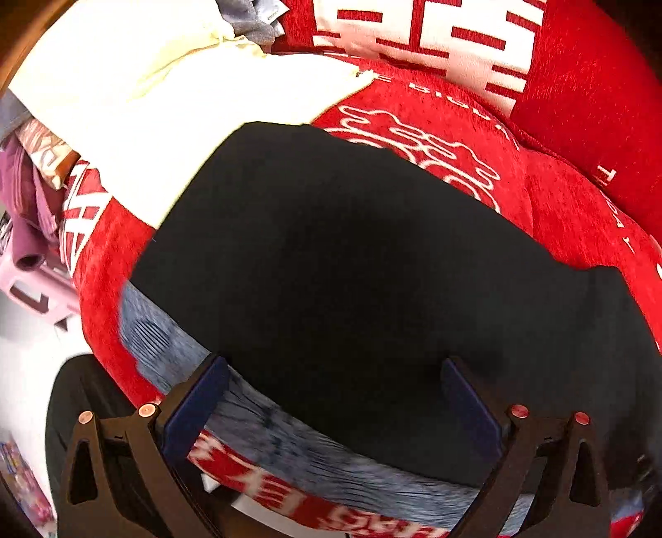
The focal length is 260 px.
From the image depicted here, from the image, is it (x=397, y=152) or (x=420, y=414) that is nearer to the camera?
(x=420, y=414)

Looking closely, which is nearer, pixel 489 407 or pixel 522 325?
pixel 489 407

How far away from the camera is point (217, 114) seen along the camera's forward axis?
18.9 centimetres

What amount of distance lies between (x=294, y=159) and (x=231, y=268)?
65 mm

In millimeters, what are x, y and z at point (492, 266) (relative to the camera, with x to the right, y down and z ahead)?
(84, -8, 116)

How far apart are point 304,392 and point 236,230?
79 mm

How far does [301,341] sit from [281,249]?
41 mm

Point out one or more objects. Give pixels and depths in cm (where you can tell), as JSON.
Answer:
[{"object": "pale yellow cloth", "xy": [166, 104], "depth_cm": 19.9}, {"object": "black pants", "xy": [356, 265], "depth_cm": 11.0}, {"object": "pink stool", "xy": [37, 290]}]

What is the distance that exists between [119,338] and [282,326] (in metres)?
0.13

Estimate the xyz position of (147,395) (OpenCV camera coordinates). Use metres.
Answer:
(-0.114, 0.070, 0.115)

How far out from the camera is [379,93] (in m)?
0.22

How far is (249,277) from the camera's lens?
10.8 centimetres

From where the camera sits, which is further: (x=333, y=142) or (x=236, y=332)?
(x=333, y=142)

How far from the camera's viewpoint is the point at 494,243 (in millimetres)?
120

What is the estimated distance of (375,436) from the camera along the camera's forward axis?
93 millimetres

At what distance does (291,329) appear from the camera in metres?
0.10

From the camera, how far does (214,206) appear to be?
0.12 meters

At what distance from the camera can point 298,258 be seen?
0.11 meters
